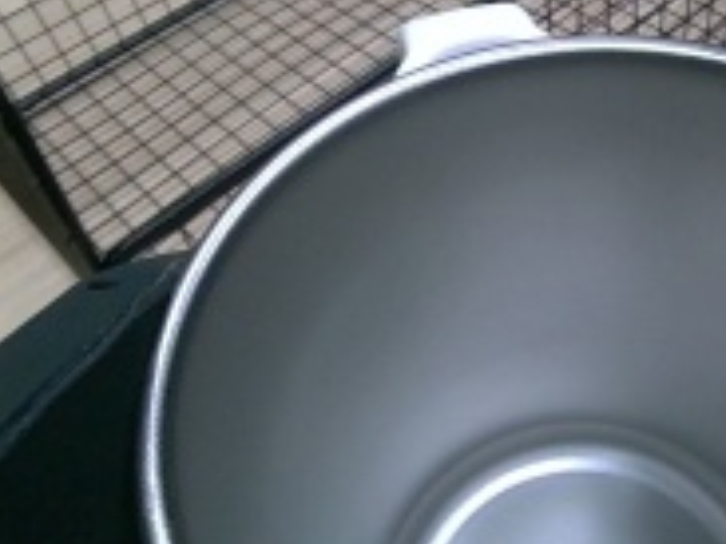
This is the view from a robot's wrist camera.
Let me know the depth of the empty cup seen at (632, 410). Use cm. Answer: 11 cm
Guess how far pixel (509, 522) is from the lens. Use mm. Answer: 110 mm
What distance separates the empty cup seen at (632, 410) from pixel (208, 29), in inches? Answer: 13 in
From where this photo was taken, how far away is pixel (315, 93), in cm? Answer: 37 cm
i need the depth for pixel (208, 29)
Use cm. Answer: 41 cm
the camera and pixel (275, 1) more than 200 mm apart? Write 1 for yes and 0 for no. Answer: 1
